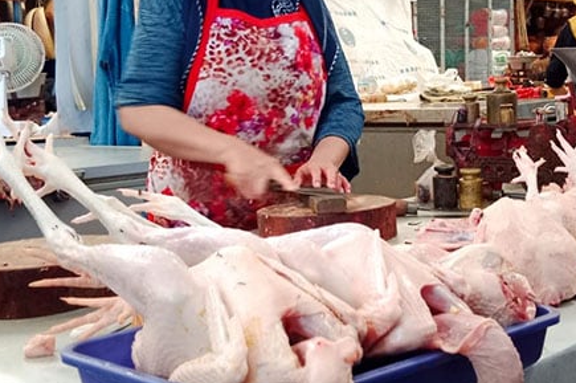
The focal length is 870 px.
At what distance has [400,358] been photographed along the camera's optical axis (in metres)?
1.11

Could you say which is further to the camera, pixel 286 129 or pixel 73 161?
pixel 73 161

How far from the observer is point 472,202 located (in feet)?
9.21

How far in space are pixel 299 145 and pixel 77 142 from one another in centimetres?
335

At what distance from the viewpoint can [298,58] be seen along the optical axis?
2.54 m

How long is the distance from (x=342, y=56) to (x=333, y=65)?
5cm

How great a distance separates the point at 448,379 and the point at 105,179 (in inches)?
128

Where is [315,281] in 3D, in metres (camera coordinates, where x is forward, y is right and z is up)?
(1.18, 0.04, -0.12)

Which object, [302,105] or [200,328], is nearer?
[200,328]

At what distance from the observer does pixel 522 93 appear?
7140mm

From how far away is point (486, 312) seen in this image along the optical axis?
1221mm

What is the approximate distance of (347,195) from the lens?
2.09 meters

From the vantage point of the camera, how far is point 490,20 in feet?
35.9

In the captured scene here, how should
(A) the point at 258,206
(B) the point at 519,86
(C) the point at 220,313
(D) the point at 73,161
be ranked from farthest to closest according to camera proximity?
(B) the point at 519,86 > (D) the point at 73,161 > (A) the point at 258,206 > (C) the point at 220,313

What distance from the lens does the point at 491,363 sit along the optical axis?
109cm

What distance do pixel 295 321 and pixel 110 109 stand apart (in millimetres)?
4292

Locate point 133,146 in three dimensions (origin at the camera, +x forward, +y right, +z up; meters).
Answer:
(5.14, -0.90, 0.27)

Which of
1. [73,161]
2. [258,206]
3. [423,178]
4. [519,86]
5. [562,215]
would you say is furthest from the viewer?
[519,86]

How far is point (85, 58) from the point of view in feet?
18.8

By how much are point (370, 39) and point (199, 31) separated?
22.8ft

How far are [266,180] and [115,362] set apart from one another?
0.87 meters

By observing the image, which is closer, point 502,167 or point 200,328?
point 200,328

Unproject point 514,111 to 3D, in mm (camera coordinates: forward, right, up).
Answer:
(2830, 755, 264)
